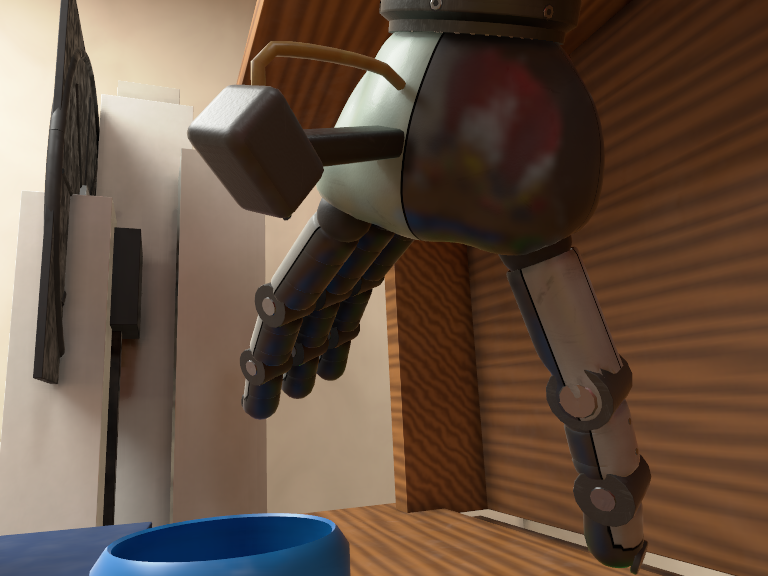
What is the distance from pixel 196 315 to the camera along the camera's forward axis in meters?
1.461

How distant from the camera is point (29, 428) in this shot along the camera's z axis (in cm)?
117.2

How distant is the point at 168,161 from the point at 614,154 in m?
1.397

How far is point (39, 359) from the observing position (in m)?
1.038

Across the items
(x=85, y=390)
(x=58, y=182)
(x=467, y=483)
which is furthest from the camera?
(x=85, y=390)

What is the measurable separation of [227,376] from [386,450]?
122.7cm

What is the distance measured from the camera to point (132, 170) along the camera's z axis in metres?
1.702

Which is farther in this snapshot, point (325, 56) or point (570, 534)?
point (570, 534)

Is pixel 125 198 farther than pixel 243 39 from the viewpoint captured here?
No

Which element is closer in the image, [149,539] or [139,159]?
[149,539]

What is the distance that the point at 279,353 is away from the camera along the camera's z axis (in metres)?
0.236

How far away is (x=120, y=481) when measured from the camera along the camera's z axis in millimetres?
1526

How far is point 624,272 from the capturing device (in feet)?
2.350

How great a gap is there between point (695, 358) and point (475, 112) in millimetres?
570

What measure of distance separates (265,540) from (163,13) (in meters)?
2.801

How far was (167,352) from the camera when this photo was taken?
163.3 cm

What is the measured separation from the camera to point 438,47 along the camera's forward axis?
0.158m

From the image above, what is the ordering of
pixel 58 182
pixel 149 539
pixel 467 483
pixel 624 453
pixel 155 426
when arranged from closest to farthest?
1. pixel 624 453
2. pixel 149 539
3. pixel 467 483
4. pixel 58 182
5. pixel 155 426

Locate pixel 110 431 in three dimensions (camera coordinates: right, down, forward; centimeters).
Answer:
(-66.2, 34.7, 140.0)

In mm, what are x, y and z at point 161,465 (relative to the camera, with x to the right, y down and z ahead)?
(-604, 482, 1569)

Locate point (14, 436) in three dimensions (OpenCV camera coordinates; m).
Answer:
(-0.741, 0.298, 1.160)

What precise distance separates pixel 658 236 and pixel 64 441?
3.828 ft

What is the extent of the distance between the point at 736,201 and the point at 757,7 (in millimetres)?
188
